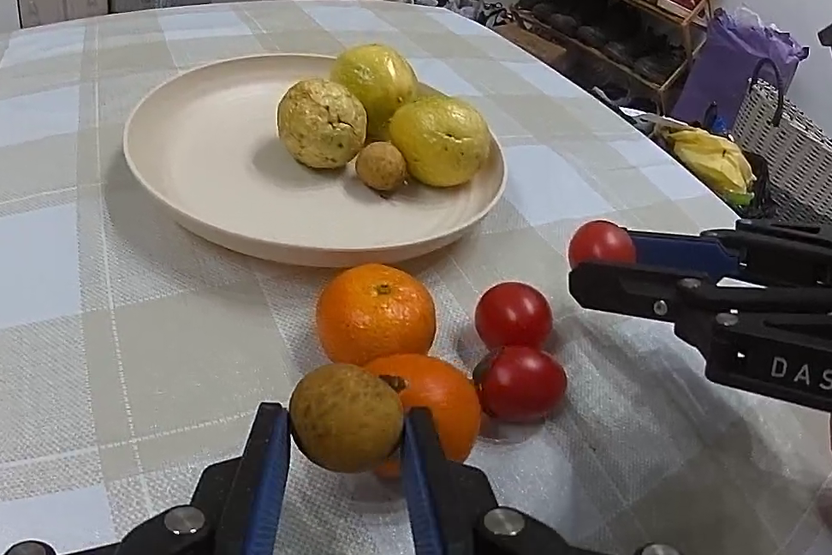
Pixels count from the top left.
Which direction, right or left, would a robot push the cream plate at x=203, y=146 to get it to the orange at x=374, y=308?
right

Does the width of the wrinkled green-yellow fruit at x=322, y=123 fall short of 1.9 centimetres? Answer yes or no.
no

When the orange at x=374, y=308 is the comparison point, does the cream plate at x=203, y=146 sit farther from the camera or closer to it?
farther

